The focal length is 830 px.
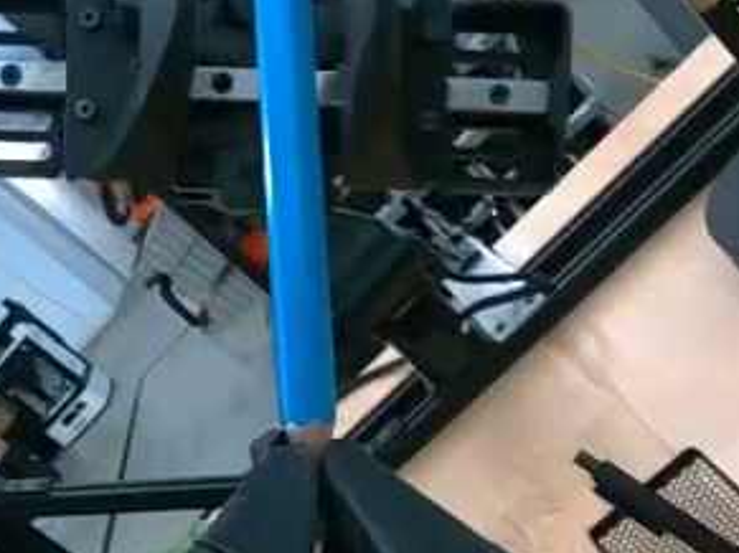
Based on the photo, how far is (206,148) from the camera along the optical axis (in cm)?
23.0

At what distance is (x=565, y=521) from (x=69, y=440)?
5.26m

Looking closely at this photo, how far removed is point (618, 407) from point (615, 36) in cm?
272.8

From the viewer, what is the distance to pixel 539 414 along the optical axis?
589mm

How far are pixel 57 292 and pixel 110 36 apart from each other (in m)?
5.48

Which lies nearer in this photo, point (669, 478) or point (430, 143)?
point (430, 143)

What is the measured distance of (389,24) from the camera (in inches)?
7.32

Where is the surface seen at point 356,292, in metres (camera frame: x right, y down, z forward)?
(-0.012, 0.013, 0.613)

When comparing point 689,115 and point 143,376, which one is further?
point 143,376

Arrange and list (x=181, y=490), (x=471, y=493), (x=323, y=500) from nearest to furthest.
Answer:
(x=323, y=500), (x=471, y=493), (x=181, y=490)

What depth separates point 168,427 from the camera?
159.05 inches

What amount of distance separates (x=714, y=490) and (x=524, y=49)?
0.593 feet

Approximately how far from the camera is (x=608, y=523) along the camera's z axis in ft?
1.10

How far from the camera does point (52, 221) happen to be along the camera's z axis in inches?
208.22

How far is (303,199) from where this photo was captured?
106 mm

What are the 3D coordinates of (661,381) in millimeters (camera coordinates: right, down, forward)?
(173, 65, 529)

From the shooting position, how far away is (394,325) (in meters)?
0.65

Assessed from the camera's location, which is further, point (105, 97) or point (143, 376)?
point (143, 376)

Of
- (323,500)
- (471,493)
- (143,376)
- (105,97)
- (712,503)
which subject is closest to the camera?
(323,500)

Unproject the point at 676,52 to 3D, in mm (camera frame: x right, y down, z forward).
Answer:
(875, -650, 2618)

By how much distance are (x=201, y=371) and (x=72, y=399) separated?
1.51 metres

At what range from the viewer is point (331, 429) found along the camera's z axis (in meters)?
0.10

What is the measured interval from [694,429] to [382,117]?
350 millimetres
